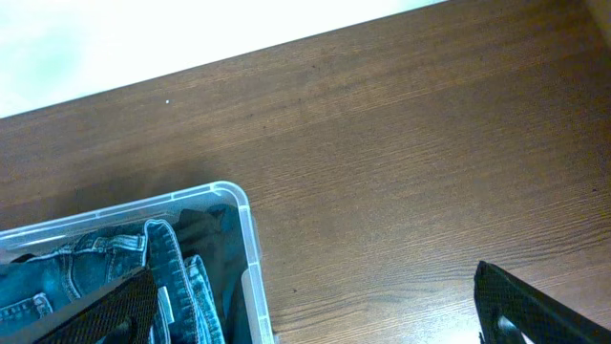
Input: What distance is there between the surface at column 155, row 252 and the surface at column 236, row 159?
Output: 195 mm
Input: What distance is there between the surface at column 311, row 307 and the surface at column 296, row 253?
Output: 73 mm
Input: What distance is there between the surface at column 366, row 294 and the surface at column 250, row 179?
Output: 229 mm
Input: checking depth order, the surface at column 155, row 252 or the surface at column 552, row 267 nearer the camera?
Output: the surface at column 155, row 252
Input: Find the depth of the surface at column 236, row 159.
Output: 468 mm
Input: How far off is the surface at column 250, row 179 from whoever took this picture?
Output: 460 mm
